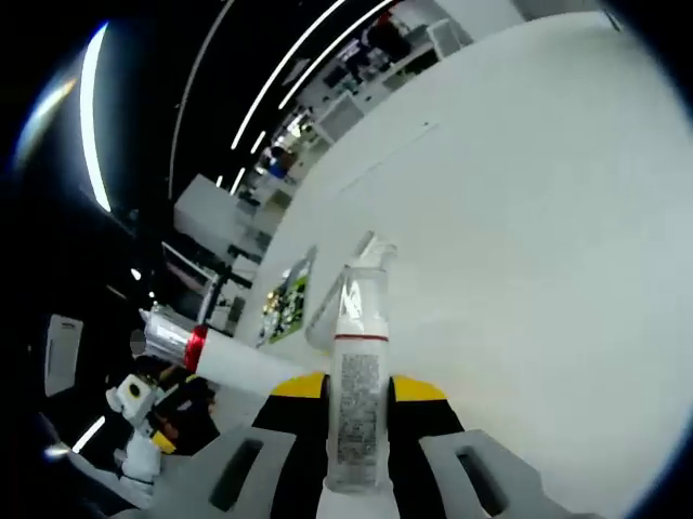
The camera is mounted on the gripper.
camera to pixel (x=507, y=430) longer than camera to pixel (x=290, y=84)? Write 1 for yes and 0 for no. 0
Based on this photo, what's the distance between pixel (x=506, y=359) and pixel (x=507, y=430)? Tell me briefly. About 4.0 cm apart.
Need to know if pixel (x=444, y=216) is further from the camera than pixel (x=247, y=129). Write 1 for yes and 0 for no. 0
